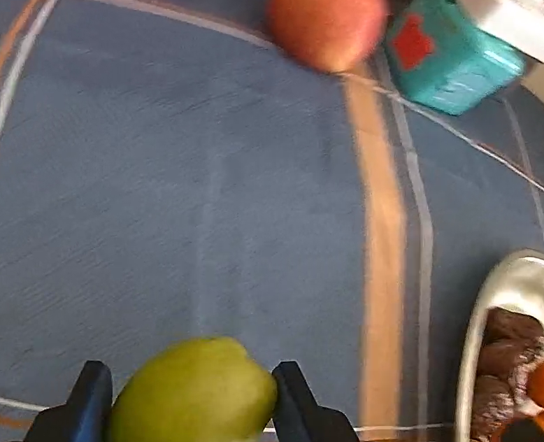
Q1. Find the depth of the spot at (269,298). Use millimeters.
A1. 186 millimeters

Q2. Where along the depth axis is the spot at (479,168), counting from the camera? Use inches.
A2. 12.5 inches

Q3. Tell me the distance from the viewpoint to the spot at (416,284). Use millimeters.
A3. 230 millimeters

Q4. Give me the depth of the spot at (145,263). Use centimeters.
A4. 16.6 centimeters

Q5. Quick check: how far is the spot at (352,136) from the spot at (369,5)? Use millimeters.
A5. 81 millimeters

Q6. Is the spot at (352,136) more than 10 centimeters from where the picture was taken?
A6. Yep

